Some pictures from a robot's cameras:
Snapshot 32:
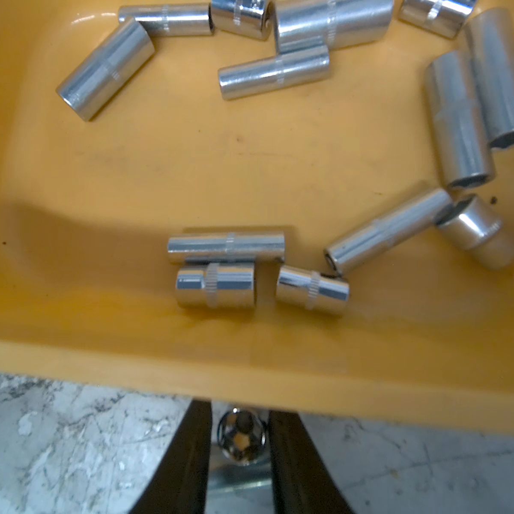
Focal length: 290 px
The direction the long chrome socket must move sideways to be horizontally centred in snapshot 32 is left.
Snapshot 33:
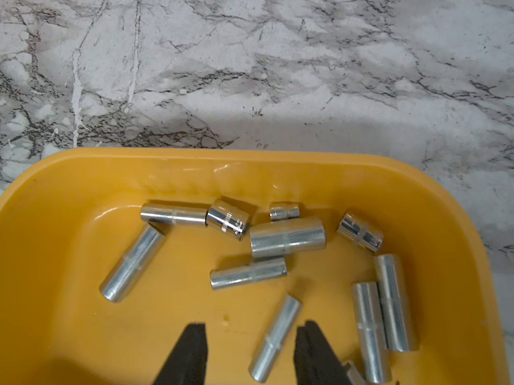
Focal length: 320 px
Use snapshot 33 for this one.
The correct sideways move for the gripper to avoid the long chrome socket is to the right.
